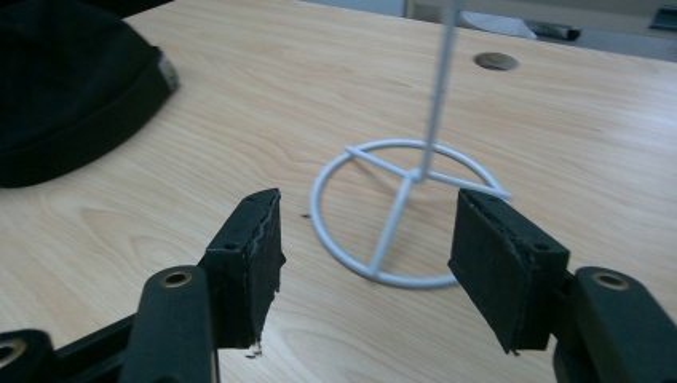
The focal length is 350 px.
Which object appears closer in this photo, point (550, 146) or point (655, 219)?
point (655, 219)

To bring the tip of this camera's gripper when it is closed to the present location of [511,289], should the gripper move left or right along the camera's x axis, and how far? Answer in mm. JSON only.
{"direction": "right", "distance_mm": 29}

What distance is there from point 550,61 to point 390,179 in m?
0.277

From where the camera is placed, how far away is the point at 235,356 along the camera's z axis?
0.173m

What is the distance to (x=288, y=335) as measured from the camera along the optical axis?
0.180 meters

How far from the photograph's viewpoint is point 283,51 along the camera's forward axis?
432 millimetres

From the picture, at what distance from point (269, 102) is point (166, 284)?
0.993ft

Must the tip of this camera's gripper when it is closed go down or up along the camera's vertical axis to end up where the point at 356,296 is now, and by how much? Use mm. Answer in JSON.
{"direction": "down", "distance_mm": 50}

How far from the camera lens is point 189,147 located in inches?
11.71

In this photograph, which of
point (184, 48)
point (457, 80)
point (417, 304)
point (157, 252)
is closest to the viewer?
point (417, 304)

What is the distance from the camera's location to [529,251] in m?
0.070

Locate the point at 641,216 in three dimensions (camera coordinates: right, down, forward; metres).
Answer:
(0.201, 0.016, 0.227)

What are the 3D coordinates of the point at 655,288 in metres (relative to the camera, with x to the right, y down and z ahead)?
(0.177, 0.053, 0.191)

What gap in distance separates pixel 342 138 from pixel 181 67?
24.2 centimetres

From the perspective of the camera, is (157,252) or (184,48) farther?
(184,48)

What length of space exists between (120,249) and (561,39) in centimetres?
205.5

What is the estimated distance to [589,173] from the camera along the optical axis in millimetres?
257

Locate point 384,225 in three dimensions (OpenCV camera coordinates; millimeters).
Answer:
(31, 22, 229)

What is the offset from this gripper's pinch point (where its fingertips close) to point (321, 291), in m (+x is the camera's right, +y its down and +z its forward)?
(-0.018, 0.048, 0.085)

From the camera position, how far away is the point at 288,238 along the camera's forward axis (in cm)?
22.5

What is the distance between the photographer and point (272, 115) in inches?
12.99

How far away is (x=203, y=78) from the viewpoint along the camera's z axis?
0.388m

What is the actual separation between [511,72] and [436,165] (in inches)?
7.41

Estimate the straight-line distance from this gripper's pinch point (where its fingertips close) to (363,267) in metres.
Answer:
0.096

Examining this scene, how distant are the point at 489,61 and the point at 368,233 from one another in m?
0.290

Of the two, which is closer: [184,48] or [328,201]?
[328,201]

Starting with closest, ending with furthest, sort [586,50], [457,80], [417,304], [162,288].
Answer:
[162,288], [417,304], [457,80], [586,50]
